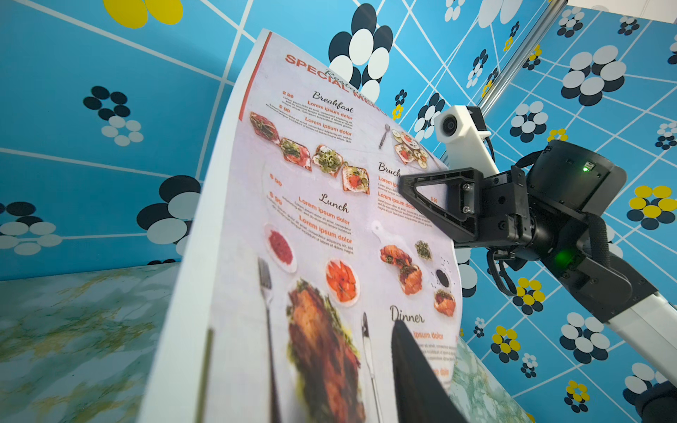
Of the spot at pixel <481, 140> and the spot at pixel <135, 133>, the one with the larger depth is the spot at pixel <135, 133>.
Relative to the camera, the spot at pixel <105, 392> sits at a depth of 28.6 cm.
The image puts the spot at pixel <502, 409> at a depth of 62.4 cm.
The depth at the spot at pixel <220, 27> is 29.5 cm.
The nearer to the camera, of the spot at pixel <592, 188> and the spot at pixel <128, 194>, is the spot at pixel <592, 188>.
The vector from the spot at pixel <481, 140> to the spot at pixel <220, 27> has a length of 33.6 cm.
